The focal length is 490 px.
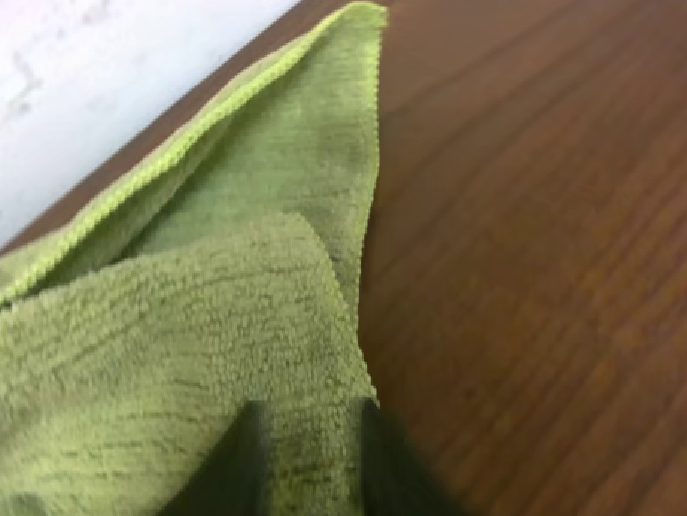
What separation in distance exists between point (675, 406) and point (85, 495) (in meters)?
0.128

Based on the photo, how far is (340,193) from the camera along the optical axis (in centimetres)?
15.6

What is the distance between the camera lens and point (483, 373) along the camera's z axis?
0.121m

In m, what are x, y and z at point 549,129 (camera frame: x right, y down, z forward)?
(0.065, -0.041, 0.159)

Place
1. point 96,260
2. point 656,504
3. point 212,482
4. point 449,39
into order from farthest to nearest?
point 449,39
point 96,260
point 656,504
point 212,482

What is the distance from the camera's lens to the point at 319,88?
16.4 centimetres

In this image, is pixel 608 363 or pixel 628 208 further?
pixel 628 208

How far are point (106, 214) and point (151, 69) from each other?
126mm

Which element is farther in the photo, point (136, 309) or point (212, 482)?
point (136, 309)

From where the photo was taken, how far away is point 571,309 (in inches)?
4.90

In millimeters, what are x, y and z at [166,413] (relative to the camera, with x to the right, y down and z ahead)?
(-40, 35, 105)

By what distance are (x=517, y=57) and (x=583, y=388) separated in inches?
4.91

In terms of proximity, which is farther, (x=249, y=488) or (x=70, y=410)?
(x=70, y=410)

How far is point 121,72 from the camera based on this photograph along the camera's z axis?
215 mm

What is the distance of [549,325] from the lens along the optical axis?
12.4cm

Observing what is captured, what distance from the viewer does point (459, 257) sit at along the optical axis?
0.141 metres

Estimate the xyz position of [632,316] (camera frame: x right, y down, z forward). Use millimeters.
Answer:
(68, 14, 120)

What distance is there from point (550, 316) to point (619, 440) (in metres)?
0.031

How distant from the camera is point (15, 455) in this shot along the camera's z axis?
0.102 meters

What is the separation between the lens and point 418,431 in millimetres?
117

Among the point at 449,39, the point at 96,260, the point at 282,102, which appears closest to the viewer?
the point at 96,260

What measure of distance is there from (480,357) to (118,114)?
7.76 inches

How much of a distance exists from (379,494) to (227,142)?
0.125 meters
